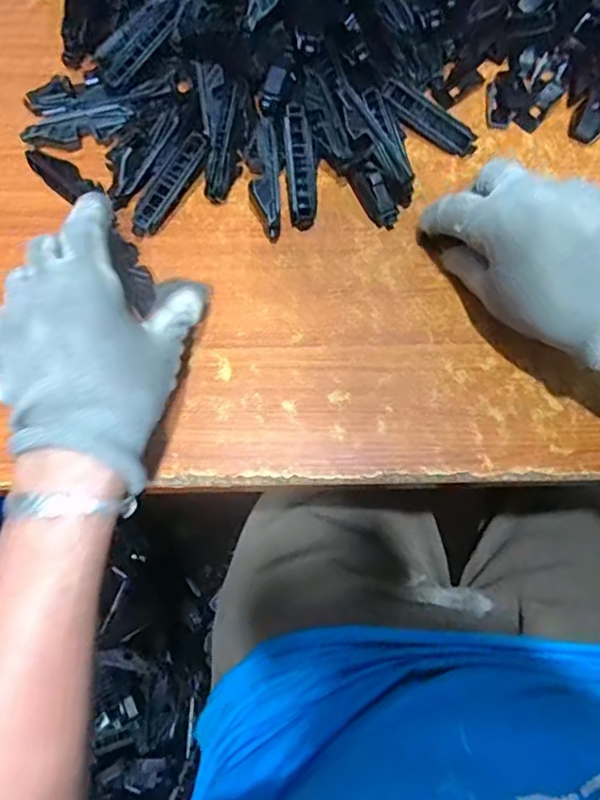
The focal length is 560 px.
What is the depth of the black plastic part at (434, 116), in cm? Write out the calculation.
Opposite edges: (383, 86), (472, 153)
Actual size: about 7.9 cm
Size in pixels = sqrt((472 - 383)^2 + (153 - 86)^2) = 111 px
Distance from the camera = focal length * actual size / size in pixels = 560 * 7.9 / 111 = 39.9 cm
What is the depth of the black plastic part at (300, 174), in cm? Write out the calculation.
Opposite edges: (295, 102), (304, 231)
Actual size: about 8.8 cm
Size in pixels = sqrt((304 - 295)^2 + (231 - 102)^2) = 129 px
Distance from the camera = focal length * actual size / size in pixels = 560 * 8.8 / 129 = 38.2 cm
